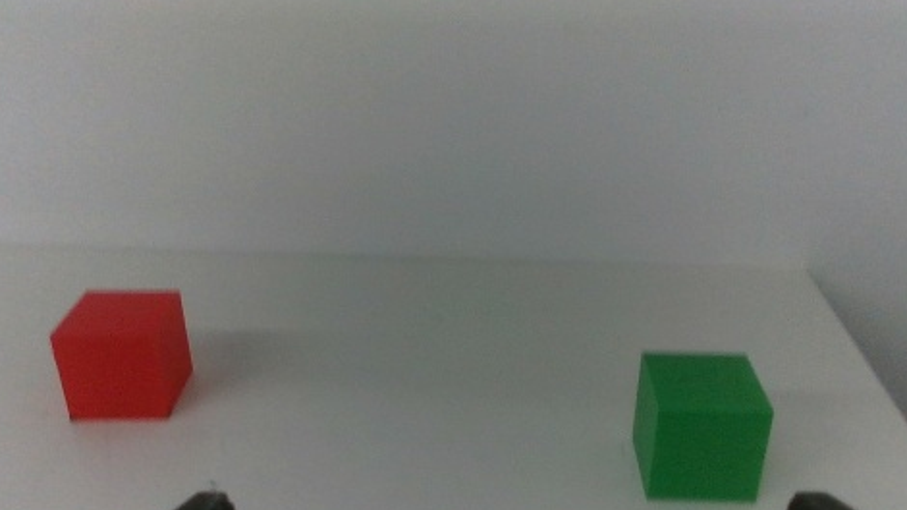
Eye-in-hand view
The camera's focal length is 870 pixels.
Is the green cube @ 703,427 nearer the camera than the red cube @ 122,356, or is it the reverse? The green cube is nearer.
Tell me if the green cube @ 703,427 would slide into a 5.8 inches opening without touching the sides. yes
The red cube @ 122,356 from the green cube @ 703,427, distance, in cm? Estimated: 27.9 centimeters.
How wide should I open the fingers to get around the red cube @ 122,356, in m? Around 0.071 meters, I'd say.
